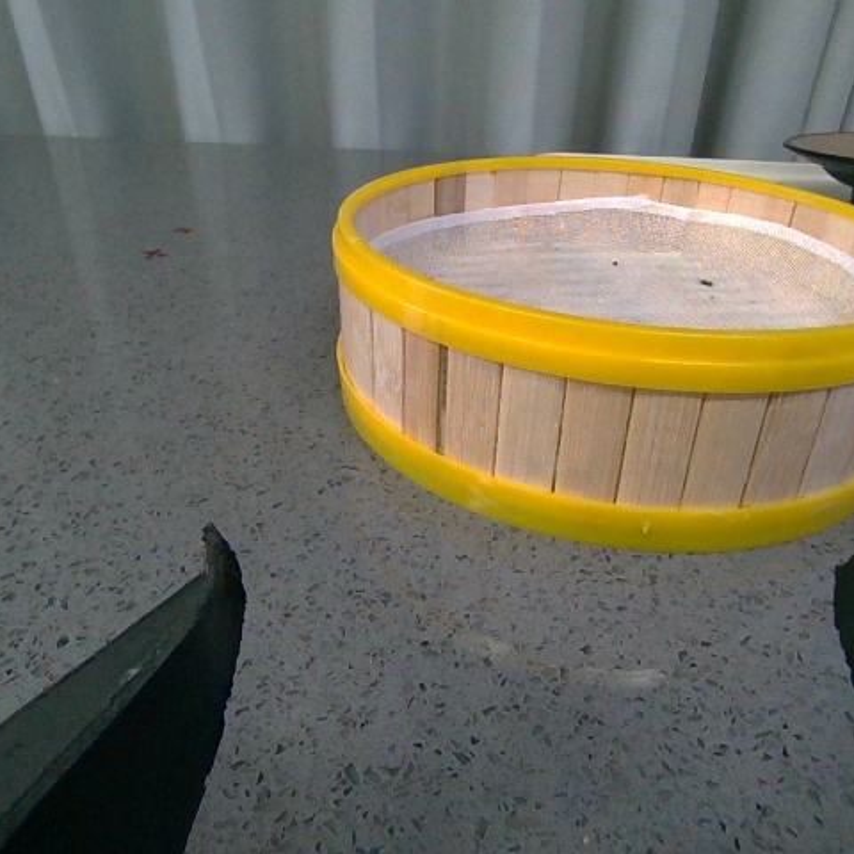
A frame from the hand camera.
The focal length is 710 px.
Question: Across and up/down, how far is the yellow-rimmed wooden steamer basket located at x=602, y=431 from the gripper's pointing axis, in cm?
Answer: Move 2.6 cm to the right and 2.2 cm down.

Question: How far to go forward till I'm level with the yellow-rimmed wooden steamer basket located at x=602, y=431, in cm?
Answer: 8.4 cm in the pointing direction.

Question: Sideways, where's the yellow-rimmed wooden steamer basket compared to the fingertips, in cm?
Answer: 2.6 cm to the right, more or less.

